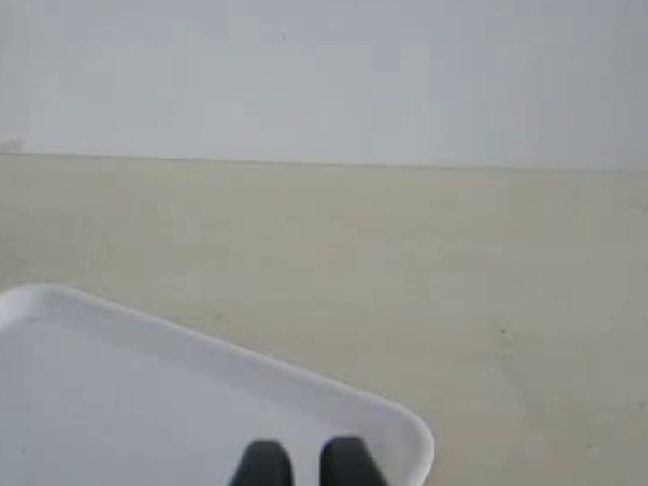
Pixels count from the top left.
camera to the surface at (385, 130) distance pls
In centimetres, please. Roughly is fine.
67 cm
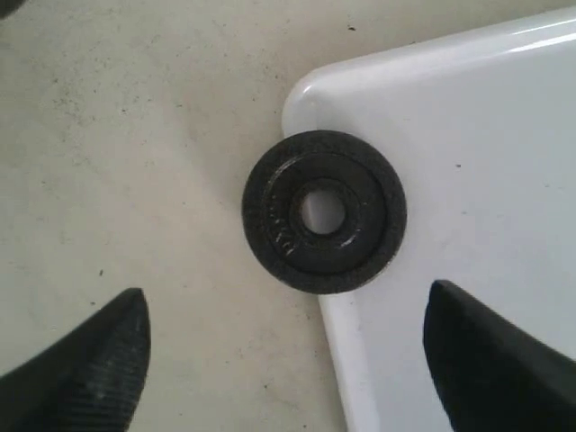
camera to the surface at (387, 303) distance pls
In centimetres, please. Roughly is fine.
27 cm
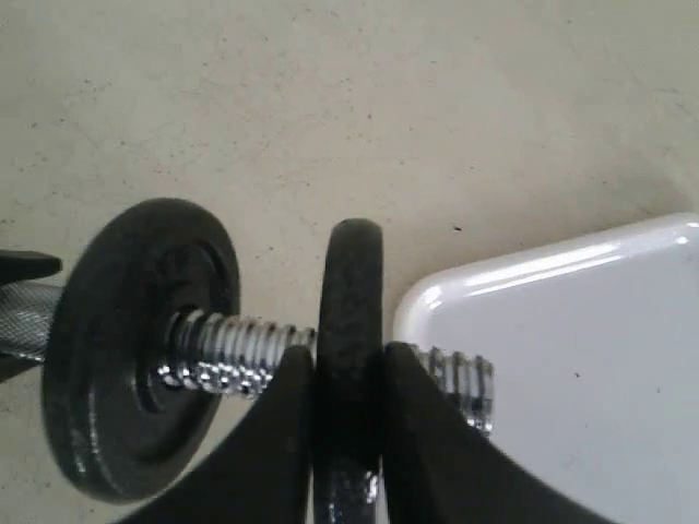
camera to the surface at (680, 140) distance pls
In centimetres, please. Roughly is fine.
30 cm
